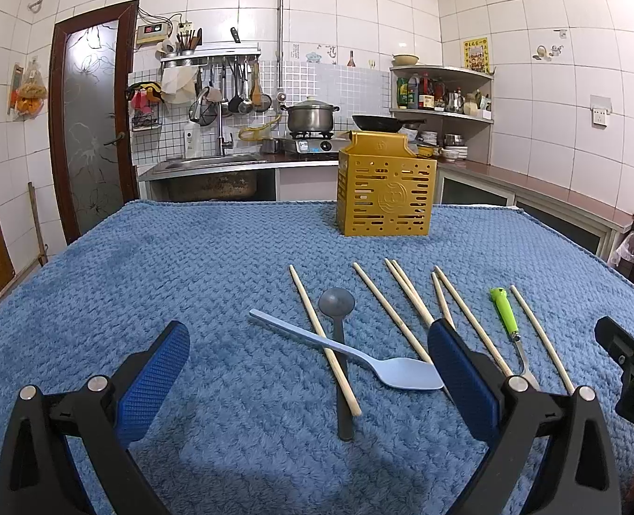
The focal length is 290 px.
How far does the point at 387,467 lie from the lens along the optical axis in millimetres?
137

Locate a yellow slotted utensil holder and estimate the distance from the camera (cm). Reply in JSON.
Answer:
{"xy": [385, 184], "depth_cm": 43.0}

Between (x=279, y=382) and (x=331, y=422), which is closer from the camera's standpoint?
(x=331, y=422)

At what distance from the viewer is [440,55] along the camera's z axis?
1.789 meters

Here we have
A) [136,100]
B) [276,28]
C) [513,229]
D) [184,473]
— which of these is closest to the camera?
[184,473]

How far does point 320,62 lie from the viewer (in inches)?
61.83

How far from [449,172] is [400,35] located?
4.012 ft

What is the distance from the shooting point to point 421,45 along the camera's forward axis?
1.711m

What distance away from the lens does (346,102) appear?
1.746 metres

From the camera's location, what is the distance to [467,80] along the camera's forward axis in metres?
1.574

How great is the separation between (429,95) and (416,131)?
0.954 ft

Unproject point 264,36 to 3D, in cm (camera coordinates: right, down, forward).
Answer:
(-31.1, -135.7, 138.4)

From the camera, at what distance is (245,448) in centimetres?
14.8

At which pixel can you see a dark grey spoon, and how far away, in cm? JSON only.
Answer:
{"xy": [338, 319], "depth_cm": 26.9}

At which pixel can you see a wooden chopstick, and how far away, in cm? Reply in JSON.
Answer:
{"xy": [334, 362], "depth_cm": 21.0}

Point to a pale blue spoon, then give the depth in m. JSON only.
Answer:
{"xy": [406, 373], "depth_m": 0.204}

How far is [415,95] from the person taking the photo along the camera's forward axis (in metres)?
1.698

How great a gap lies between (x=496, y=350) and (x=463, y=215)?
447 millimetres

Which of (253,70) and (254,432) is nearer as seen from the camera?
(254,432)

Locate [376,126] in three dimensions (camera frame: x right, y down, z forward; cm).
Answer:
(34.3, -73.3, 148.7)

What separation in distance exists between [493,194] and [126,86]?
6.924 feet
